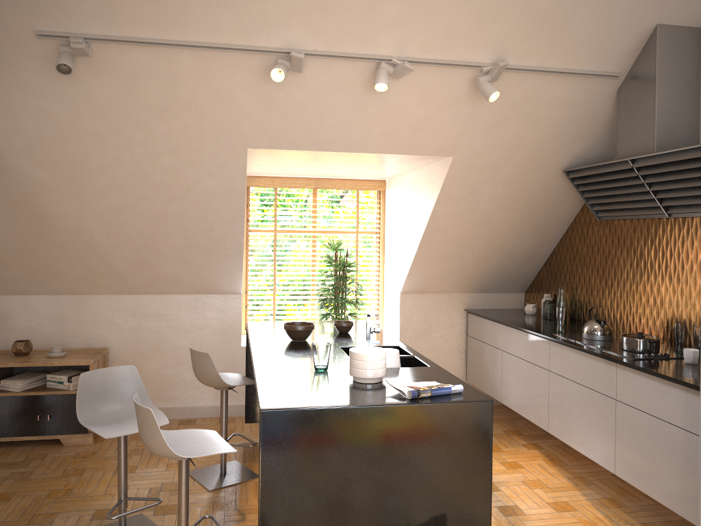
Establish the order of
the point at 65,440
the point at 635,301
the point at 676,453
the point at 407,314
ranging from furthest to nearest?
the point at 407,314 → the point at 65,440 → the point at 635,301 → the point at 676,453

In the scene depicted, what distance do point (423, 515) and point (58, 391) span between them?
10.5 feet

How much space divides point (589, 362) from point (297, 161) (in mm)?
2544

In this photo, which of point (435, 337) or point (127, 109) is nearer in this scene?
point (127, 109)

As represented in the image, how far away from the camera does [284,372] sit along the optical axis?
10.1 ft

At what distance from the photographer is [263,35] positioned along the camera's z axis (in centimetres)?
343

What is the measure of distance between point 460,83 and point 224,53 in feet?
4.82

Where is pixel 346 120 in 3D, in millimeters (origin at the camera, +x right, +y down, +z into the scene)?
(-25, -766, 3974)

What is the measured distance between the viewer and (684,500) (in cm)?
298

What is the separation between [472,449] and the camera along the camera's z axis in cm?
260

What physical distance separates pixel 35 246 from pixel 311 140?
2.31 meters

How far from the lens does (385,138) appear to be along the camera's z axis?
13.6 feet

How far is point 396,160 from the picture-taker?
462cm

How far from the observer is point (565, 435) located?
4.06m

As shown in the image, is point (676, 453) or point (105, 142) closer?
point (676, 453)

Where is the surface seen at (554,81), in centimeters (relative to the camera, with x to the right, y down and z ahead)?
(132, -100, 392)

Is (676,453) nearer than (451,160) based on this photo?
Yes

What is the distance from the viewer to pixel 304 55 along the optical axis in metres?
3.53

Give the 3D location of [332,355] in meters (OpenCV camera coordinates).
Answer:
(-0.11, 0.69, 3.55)

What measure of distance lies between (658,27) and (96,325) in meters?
4.74

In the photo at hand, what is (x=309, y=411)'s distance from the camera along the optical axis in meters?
2.46

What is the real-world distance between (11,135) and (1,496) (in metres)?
2.21

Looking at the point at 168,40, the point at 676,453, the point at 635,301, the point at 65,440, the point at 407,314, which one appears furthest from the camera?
the point at 407,314
